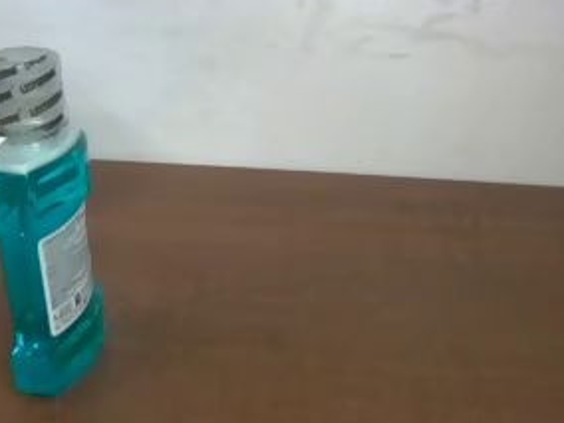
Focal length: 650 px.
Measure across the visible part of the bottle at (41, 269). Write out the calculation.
Real size ≈ 17.5 cm
Edges: (21, 49), (53, 393)
Size in the image = √((53 - 21)² + (393 - 49)²) = 345 px
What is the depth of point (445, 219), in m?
0.55
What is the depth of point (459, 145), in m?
0.61
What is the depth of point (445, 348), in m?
0.40
